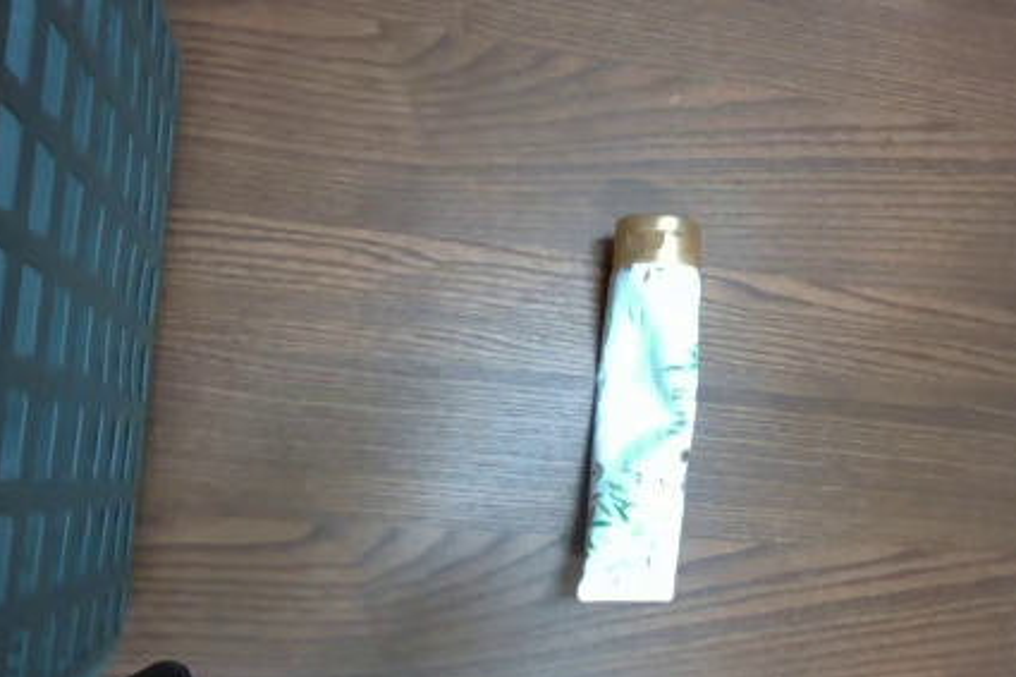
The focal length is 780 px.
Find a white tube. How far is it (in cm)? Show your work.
Pixel: (649, 362)
Opposite edges: (628, 600), (662, 217)
Apparent size = sqrt((662 - 628)**2 + (600 - 217)**2) = 385 px
Physical size ~ 20.8 cm
Depth = focal length * physical size / apparent size = 780 * 20.8 / 385 = 42.1 cm
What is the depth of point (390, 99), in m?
0.44
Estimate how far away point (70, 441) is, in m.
0.27
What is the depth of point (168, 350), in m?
0.41
